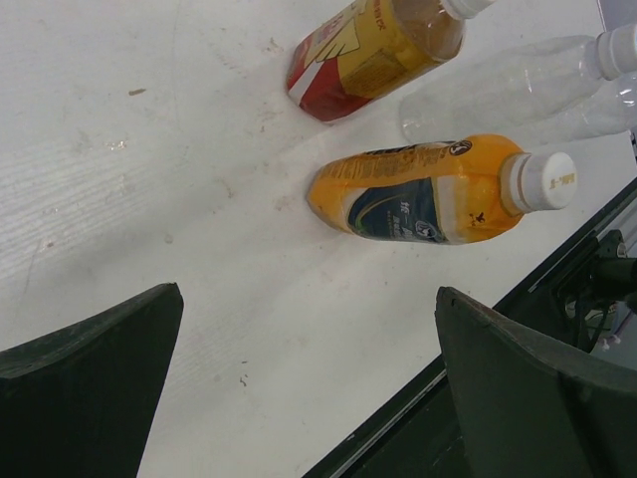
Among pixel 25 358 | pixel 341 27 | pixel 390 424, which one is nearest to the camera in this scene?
pixel 25 358

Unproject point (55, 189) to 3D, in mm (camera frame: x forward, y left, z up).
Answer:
(287, 175, 33)

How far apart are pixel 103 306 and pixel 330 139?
236 millimetres

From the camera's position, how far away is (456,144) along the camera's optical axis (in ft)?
0.809

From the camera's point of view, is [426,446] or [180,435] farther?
[426,446]

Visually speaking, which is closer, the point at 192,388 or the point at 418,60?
the point at 418,60

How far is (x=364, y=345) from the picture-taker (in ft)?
1.362

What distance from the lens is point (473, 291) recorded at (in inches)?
19.59

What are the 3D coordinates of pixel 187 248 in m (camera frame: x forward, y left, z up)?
(0.331, 0.100, -0.007)

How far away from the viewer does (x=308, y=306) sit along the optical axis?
38.4cm

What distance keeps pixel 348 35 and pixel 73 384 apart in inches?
10.90

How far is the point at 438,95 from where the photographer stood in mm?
395

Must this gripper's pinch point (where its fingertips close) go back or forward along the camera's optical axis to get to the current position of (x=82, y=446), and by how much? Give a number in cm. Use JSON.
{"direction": "back", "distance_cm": 6.1}

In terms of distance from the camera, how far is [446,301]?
137 mm

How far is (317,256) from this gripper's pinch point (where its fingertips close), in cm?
24.1

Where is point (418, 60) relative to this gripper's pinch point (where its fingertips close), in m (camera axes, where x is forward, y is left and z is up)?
(0.131, -0.069, 0.135)

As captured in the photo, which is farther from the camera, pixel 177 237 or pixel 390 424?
pixel 390 424

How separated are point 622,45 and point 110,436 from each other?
1.131ft

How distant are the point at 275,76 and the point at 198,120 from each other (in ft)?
0.269

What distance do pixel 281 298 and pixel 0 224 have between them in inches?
8.08

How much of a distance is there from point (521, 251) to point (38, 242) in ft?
1.694

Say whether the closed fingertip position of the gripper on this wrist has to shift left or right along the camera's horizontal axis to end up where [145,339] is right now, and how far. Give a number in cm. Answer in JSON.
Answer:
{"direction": "left", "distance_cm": 4.4}

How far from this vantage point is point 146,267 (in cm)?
31.5

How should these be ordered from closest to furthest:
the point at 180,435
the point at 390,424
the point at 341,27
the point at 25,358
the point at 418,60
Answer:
the point at 25,358 < the point at 418,60 < the point at 341,27 < the point at 180,435 < the point at 390,424

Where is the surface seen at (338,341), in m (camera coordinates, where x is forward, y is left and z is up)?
(0.400, -0.019, -0.095)

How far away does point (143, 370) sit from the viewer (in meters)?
0.119

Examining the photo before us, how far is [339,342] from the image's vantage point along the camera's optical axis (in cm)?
40.1
